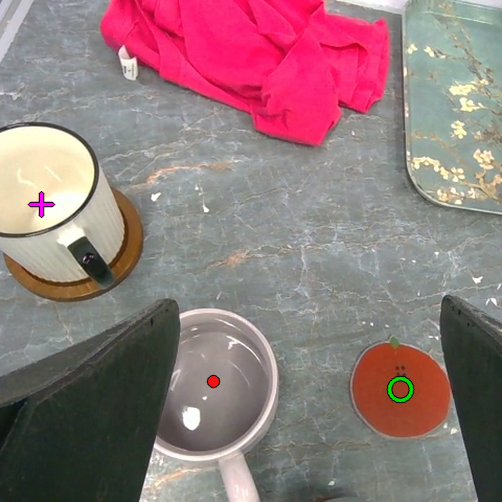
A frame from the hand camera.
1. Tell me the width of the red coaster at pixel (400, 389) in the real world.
8.7 centimeters
